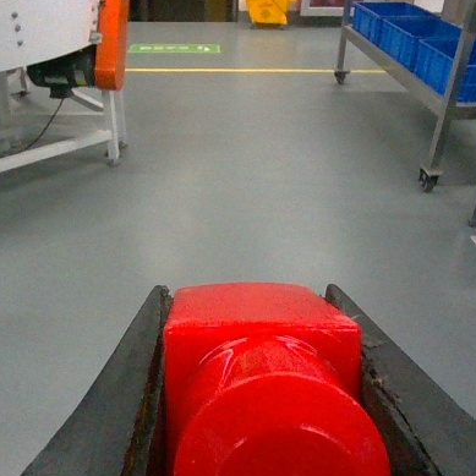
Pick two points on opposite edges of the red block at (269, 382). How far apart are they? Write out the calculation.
Actual size ≈ 3.1 cm
Endpoints: (165, 382), (359, 382)
Size in pixels = 359 - 165 = 194 px
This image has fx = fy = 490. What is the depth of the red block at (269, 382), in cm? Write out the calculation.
Distance from the camera = focal length * actual size / size in pixels = 490 * 3.1 / 194 = 7.8 cm
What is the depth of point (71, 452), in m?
0.06
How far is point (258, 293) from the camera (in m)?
0.09
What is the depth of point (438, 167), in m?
2.10
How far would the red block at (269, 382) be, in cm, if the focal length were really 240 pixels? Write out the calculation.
Distance from the camera = focal length * actual size / size in pixels = 240 * 3.1 / 194 = 3.8 cm
